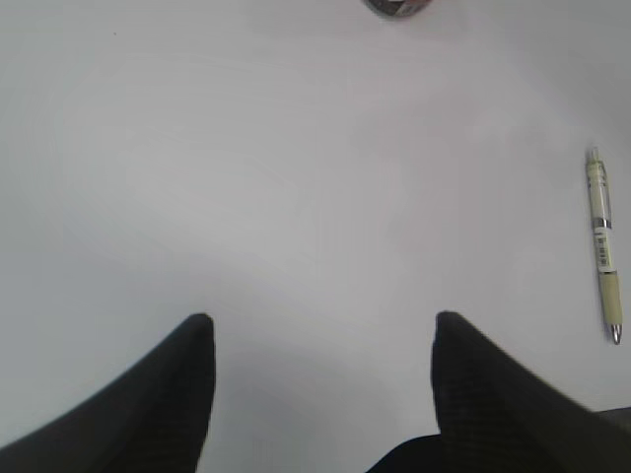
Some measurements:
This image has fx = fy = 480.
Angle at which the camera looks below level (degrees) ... 77 degrees
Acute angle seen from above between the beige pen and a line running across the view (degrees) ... 86 degrees
